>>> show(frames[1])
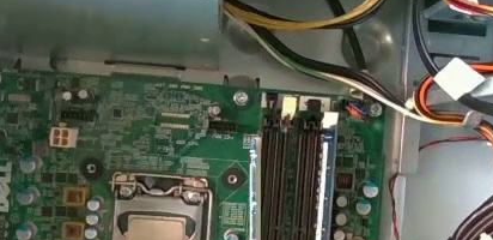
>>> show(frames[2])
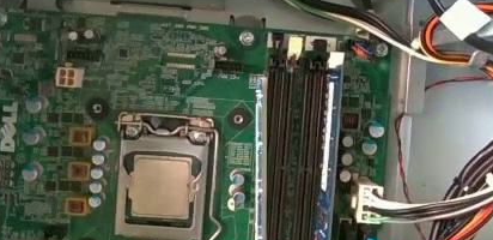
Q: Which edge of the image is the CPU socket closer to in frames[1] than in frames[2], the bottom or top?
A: Bottom.
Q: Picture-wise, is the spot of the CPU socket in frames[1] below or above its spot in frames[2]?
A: Below.
